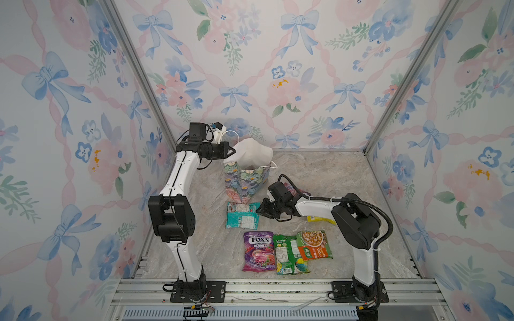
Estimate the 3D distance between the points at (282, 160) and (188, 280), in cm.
77.6
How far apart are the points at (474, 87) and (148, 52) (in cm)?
119.3
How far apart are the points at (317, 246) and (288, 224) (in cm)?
15.6
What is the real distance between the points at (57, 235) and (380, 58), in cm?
128.5
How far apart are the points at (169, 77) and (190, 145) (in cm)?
47.8
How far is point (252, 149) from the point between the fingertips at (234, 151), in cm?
8.4
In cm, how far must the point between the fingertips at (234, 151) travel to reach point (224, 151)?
11.2
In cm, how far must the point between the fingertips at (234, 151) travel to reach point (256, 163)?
18.4
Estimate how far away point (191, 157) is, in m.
0.612
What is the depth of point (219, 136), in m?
0.803
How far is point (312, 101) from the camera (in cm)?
102.1
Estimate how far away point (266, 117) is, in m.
1.096
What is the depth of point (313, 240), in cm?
87.1
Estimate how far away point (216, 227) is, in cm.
91.8
